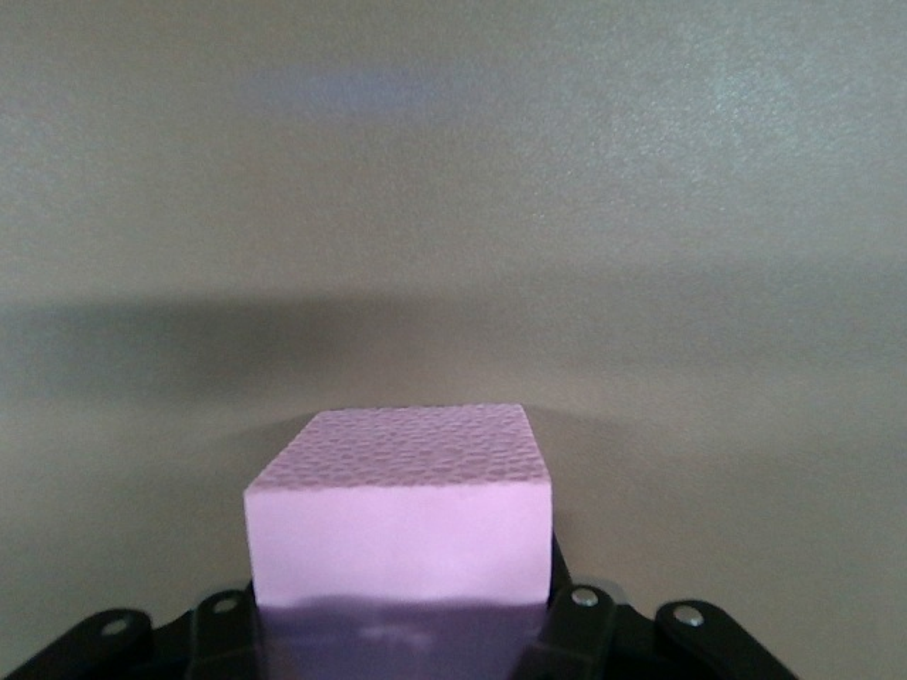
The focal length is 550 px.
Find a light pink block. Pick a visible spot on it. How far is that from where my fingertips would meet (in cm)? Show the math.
Where the fingertips would meet: pixel (420, 541), depth ~ 16.4 cm
Light pink block: pixel (386, 503), depth ~ 10.4 cm
Ahead = object depth - fingertip depth = 10.4 - 16.4 = -6.0 cm
Right of the fingertips ~ -0.3 cm
Down from the fingertips ~ -2.9 cm
Distance = sqrt(ahead**2 + right**2 + down**2) = sqrt((-6.0)**2 + (-0.3)**2 + (-2.9)**2) = 6.7 cm
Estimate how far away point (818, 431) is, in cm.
16.1
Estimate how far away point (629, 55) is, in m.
0.140
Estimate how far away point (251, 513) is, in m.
0.105
